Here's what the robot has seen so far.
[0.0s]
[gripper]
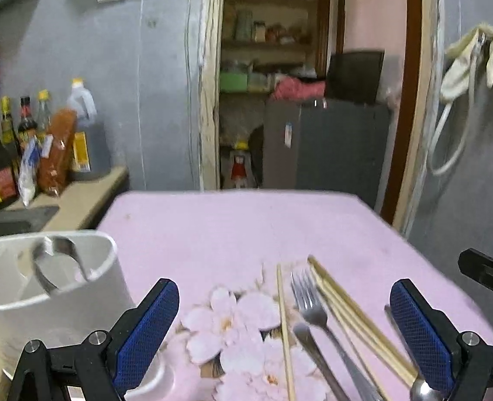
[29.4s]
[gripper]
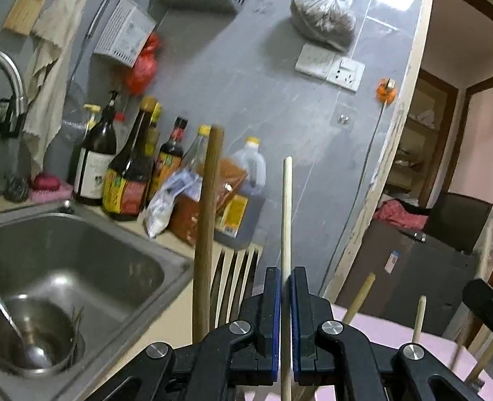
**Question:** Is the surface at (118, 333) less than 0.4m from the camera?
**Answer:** yes

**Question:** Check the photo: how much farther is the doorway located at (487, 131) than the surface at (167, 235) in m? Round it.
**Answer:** 0.56m

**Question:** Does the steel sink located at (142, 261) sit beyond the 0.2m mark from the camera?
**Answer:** yes

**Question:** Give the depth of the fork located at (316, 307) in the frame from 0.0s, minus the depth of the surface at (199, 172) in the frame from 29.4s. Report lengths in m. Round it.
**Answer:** -0.36m

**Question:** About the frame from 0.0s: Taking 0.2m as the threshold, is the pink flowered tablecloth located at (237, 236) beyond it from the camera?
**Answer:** yes

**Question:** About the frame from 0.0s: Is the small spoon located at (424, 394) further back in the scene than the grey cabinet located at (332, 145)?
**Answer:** no

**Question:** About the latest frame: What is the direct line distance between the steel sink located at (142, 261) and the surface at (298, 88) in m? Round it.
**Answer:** 0.54m

